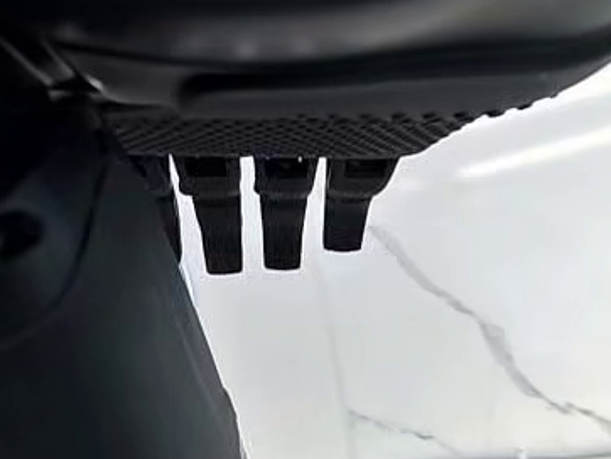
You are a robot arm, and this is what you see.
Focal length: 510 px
What distance separates point (390,442) from the camera? (Unit: millimeters) Use a full sentence. The distance from the camera to point (390,442) is 513mm.
distance point (439,334) and point (527,372)
(Unit: millimeters) Use a full sentence. From point (439,334) to point (527,372) it is 82mm.
point (439,334) further from lens than point (515,103) yes
